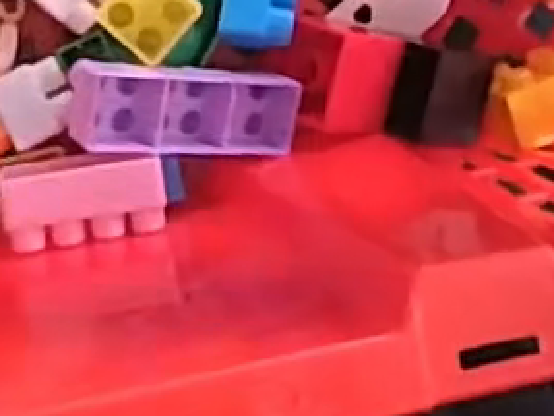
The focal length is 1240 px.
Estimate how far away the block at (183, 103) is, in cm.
38.2
